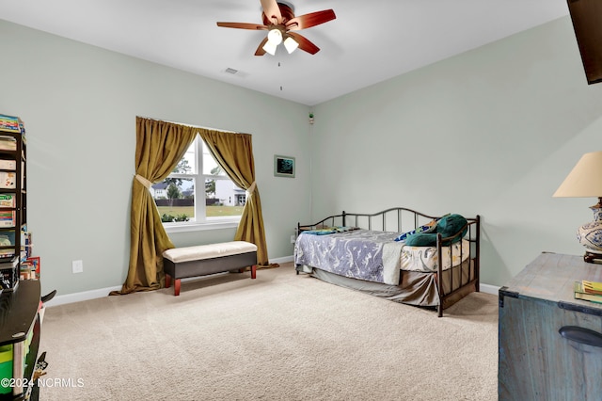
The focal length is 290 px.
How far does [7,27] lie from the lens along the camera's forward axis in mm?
2648

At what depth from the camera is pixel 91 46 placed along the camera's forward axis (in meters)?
3.07

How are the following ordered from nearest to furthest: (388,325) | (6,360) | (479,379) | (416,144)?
(6,360) < (479,379) < (388,325) < (416,144)

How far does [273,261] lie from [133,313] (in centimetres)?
221

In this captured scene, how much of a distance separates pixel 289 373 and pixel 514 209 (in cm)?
267

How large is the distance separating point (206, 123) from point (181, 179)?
82 centimetres

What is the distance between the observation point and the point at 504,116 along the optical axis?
296 centimetres

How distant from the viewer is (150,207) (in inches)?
133

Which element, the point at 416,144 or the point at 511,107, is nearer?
the point at 511,107

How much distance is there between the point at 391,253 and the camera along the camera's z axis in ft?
9.34

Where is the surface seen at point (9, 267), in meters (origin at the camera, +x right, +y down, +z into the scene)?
(-1.29, 0.30, 1.29)

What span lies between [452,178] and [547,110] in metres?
1.03

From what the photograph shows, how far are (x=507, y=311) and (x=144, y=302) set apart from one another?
3.06 metres

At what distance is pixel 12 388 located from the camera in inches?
27.1

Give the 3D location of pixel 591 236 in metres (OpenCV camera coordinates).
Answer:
(1.50, 0.19, 1.50)

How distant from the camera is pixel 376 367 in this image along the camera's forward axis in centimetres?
177

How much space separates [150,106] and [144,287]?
2110 mm

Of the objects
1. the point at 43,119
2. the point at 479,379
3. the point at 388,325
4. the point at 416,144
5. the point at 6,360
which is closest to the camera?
the point at 6,360

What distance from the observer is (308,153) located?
16.7 ft

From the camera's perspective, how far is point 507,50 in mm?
2936

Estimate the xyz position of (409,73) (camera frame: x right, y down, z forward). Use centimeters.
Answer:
(140, -163, 373)

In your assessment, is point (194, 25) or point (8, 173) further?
point (194, 25)

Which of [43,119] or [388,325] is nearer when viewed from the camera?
[388,325]
